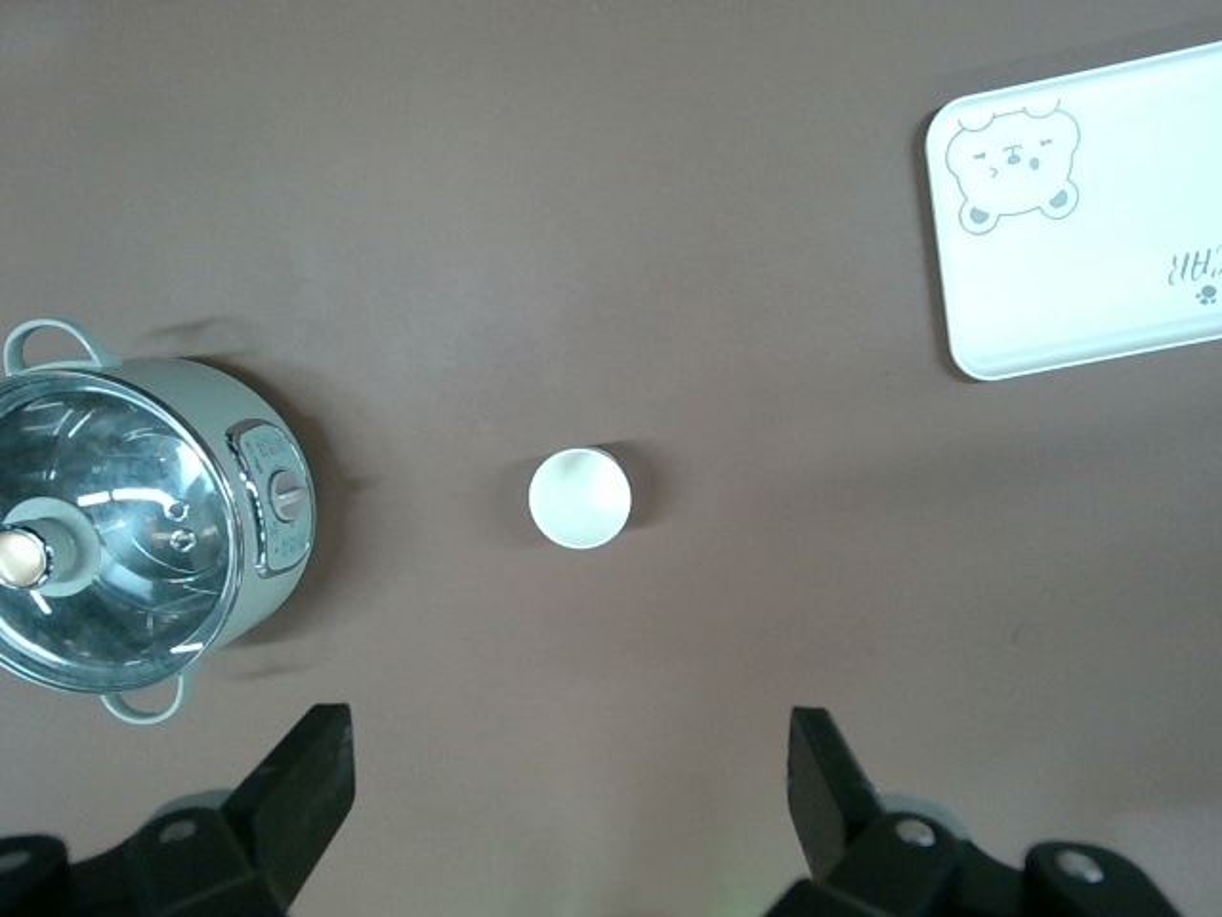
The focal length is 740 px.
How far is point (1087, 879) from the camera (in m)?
0.092
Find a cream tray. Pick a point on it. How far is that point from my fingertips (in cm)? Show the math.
Where the fingertips would meet: pixel (570, 746), depth: about 16.4 cm
Cream tray: pixel (1089, 287), depth: about 59.2 cm
Ahead = object depth - fingertip depth = 59.2 - 16.4 = 42.8 cm
Right of the fingertips: about 39.2 cm
Down from the fingertips: about -20.7 cm
Total distance = sqrt(ahead^2 + right^2 + down^2) = sqrt(42.8^2 + 39.2^2 + (-20.7)^2) = 61.6 cm
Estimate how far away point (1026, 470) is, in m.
0.621
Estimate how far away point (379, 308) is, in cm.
62.7
